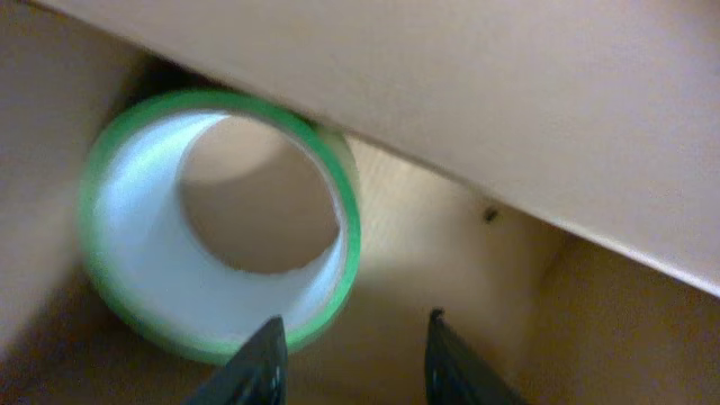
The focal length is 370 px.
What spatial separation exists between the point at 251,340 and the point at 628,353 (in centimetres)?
12.9

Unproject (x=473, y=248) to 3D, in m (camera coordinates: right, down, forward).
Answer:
(0.055, 0.022, 0.172)

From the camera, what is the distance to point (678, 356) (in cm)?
11.2

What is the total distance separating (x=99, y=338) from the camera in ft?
0.508

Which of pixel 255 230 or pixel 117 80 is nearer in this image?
pixel 117 80

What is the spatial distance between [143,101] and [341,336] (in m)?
0.138

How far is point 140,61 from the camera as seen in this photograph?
0.126 meters

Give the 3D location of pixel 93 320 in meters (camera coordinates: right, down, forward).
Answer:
(-0.110, 0.050, 0.152)

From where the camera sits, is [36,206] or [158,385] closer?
[36,206]

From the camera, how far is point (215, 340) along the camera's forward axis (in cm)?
14.1

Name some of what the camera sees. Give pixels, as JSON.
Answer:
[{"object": "box wall", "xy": [450, 90]}, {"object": "green roll", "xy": [125, 214]}]

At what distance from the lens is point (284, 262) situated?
173 mm

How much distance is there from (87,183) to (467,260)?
0.512 ft

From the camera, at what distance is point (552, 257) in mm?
173

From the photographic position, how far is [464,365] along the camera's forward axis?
0.068 meters

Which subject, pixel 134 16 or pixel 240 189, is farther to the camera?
pixel 240 189

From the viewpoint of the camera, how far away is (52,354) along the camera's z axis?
0.444 feet

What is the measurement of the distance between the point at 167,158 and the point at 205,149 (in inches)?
0.63
